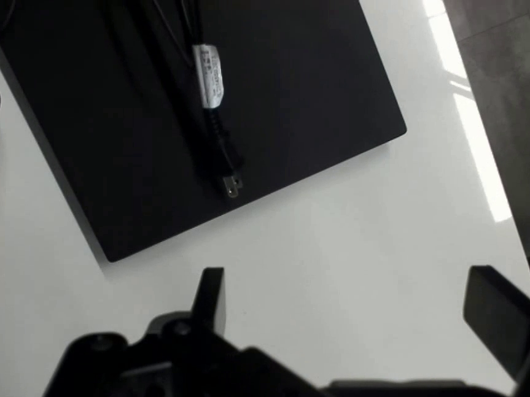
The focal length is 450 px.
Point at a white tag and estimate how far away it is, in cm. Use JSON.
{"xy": [204, 51], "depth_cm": 25.4}
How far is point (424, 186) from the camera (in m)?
0.335
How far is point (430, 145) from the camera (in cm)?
33.3
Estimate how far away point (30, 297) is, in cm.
32.1
